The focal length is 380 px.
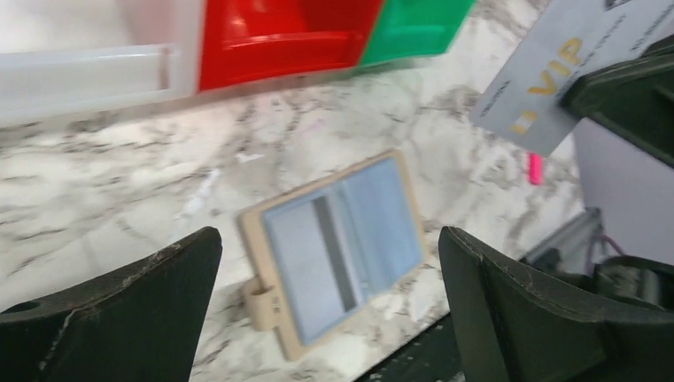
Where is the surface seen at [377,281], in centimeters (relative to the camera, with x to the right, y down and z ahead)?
(3.2, 7.1, 30.3)

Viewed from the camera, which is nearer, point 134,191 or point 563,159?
point 134,191

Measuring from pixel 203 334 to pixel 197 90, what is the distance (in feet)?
0.438

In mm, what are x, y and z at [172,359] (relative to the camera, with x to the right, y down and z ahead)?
(-46, 47, 108)

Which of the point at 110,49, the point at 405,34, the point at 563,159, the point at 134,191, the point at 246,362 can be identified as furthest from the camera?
the point at 563,159

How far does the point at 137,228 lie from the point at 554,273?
0.473 metres

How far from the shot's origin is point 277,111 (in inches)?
10.28

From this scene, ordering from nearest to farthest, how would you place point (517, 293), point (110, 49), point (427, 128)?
point (517, 293)
point (110, 49)
point (427, 128)

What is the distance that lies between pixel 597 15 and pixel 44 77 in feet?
0.706

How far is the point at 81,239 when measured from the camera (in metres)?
0.185

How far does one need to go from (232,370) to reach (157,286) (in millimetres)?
153

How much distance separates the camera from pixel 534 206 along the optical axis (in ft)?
1.709

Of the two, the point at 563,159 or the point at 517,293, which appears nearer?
the point at 517,293

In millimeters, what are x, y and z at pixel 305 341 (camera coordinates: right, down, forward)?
(-21, 100, 256)

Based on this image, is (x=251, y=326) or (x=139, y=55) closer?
(x=139, y=55)

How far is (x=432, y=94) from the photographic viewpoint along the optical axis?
15.00 inches

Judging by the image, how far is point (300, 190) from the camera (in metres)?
0.268

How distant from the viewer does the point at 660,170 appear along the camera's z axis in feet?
1.935

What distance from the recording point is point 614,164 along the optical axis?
63.4 cm

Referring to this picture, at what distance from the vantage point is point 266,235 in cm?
24.4

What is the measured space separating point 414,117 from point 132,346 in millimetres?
314

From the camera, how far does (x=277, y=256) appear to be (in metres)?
0.247

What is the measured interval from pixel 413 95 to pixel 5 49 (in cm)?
29.0
